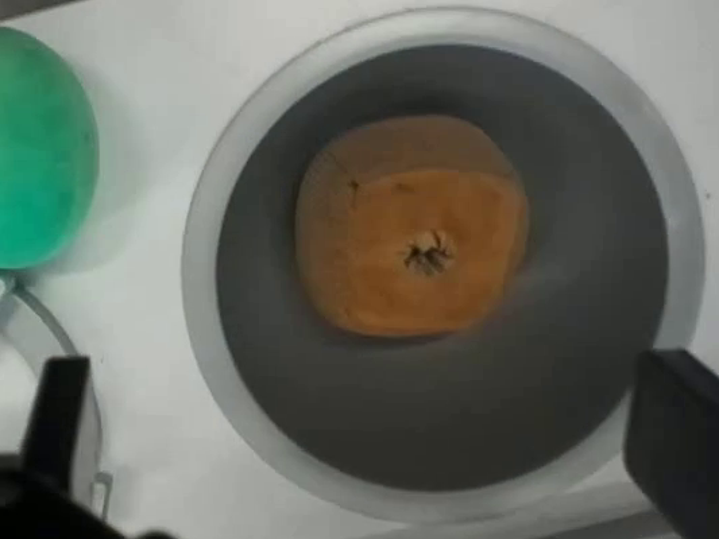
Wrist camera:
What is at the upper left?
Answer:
It is a smooth, rounded green object, partly cut off by the edge of the picture.
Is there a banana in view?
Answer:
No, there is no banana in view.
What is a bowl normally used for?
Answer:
A bowl is normally used for holding or serving food.
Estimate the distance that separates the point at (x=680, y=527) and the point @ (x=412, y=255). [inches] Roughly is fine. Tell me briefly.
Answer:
7 inches
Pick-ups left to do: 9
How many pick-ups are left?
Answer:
There are 9 pick-ups left to do.
